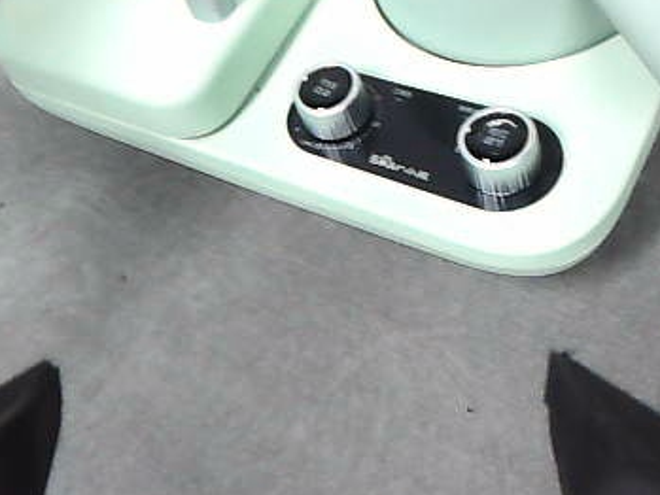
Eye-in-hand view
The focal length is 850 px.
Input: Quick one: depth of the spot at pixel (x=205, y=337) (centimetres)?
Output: ~43.6cm
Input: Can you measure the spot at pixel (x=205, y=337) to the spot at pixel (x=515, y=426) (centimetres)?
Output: ~15.8cm
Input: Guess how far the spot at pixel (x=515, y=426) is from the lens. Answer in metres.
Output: ~0.375m
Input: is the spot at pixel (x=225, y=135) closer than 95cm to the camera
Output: Yes
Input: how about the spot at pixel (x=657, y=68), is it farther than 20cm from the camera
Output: Yes
